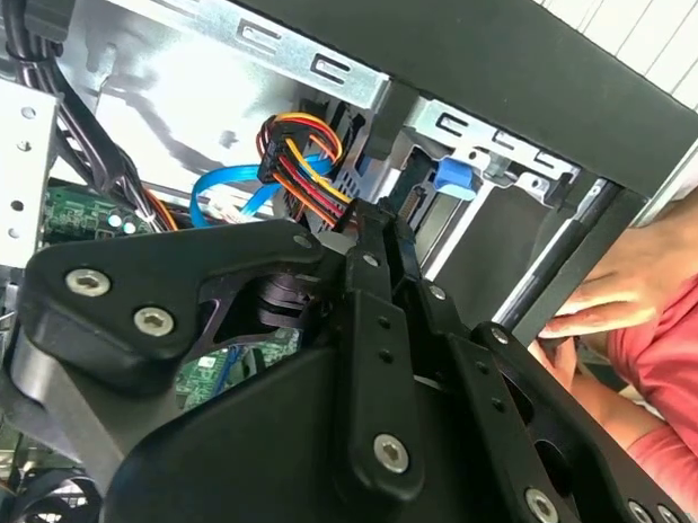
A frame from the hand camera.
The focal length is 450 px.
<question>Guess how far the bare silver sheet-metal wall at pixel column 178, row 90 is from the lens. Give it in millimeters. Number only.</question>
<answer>277</answer>
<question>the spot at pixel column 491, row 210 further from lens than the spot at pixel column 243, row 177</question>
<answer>yes</answer>
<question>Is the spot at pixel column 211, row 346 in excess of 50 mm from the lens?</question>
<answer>yes</answer>
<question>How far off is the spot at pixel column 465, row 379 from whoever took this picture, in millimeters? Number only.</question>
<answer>88</answer>
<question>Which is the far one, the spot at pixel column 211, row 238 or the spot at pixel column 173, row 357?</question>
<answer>spot at pixel column 211, row 238</answer>
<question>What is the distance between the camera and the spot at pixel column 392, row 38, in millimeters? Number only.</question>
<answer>129</answer>
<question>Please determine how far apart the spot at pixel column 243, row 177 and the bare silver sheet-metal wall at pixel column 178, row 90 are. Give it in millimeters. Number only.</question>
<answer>120</answer>
